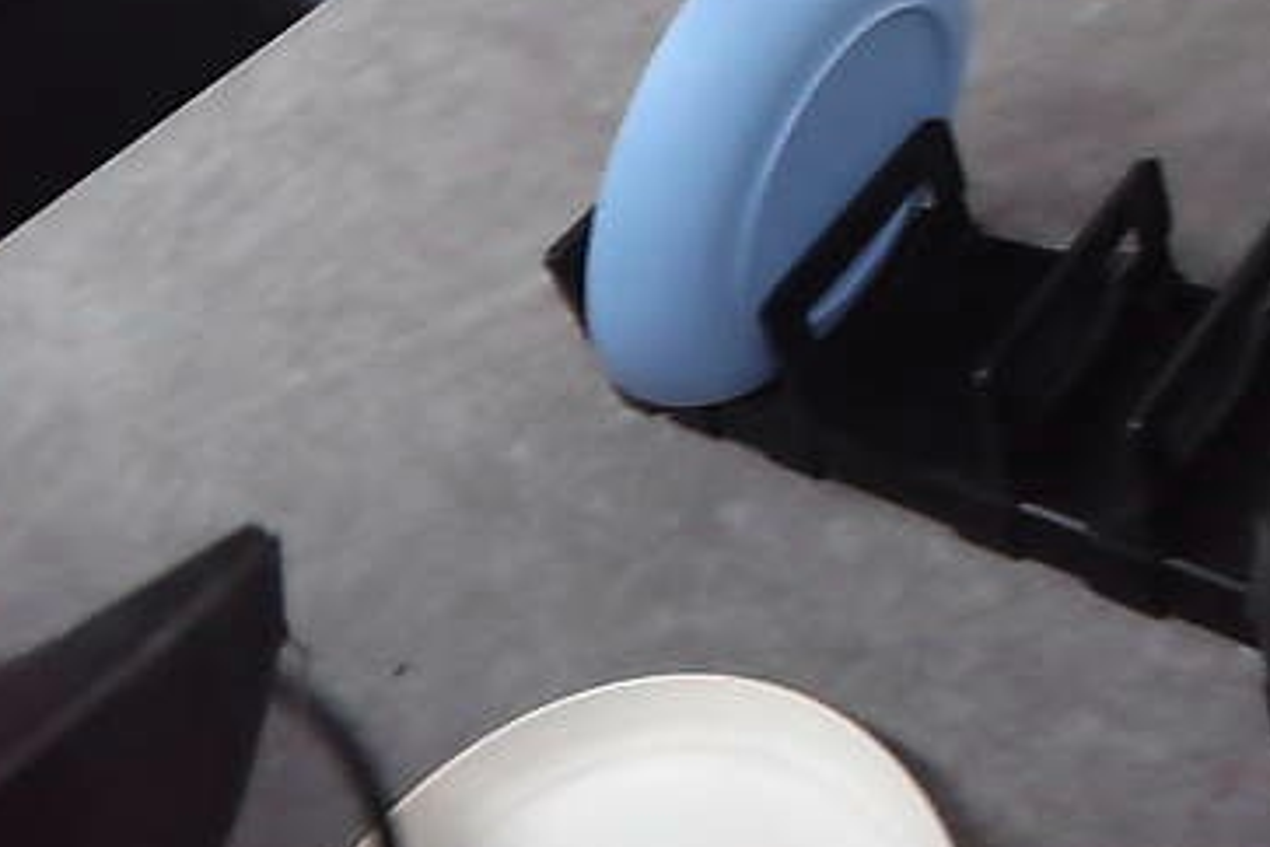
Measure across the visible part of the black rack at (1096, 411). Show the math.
True span: about 13.0 cm
Edge pixels: (1093, 585), (1167, 193)
Apparent span = sqrt((1167 - 1093)^2 + (585 - 193)^2) = 399 px
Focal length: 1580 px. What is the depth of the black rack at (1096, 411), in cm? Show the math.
Distance from the camera = focal length * true span / apparent span = 1580 * 13.0 / 399 = 51.5 cm
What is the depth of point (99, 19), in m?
1.756
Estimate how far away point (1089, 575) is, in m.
0.474
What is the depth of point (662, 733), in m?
0.470
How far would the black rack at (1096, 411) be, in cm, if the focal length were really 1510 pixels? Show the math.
Distance from the camera = focal length * true span / apparent span = 1510 * 13.0 / 399 = 49.2 cm
